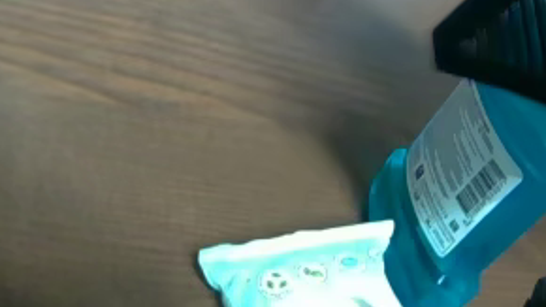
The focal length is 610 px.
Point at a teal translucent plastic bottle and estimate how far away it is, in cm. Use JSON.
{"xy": [501, 155], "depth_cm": 22.2}
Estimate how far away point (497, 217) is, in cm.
22.8
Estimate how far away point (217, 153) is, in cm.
30.3
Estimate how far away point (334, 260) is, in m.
0.242
